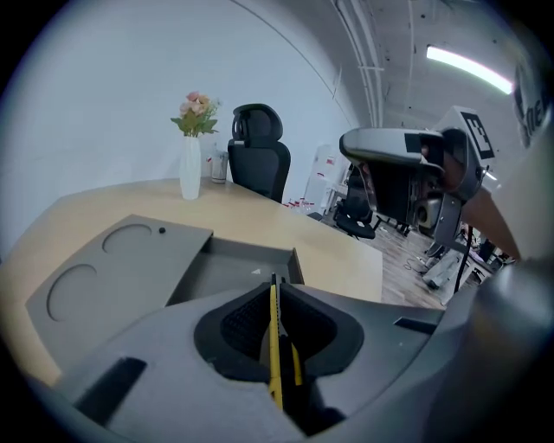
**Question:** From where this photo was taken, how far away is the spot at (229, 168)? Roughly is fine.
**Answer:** 86 cm

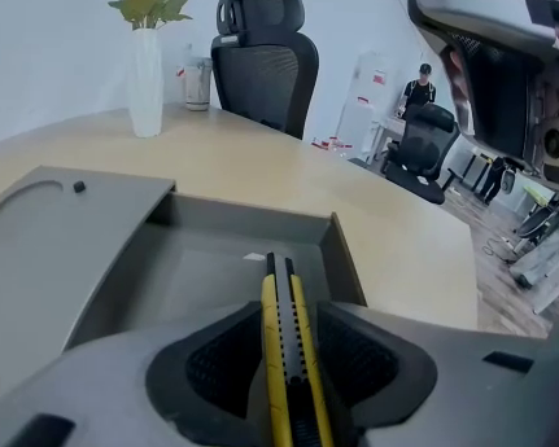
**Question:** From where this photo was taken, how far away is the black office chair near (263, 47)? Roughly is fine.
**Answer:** 37 cm

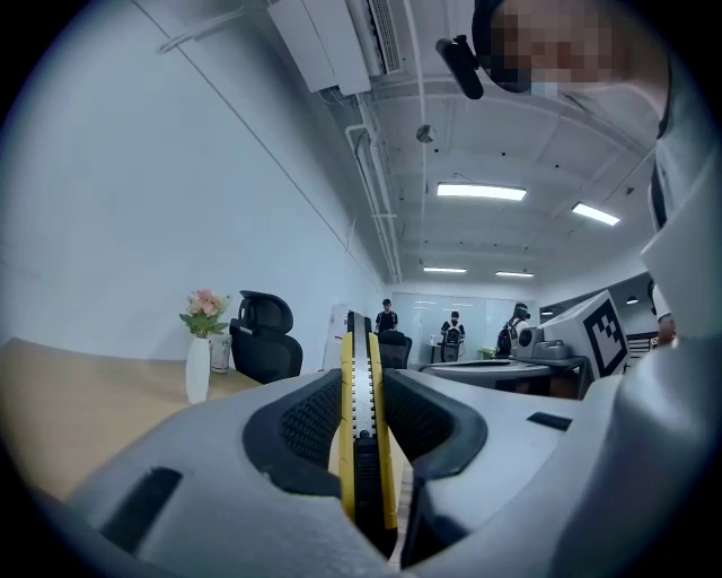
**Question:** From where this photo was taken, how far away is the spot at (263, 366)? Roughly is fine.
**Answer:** 66 cm

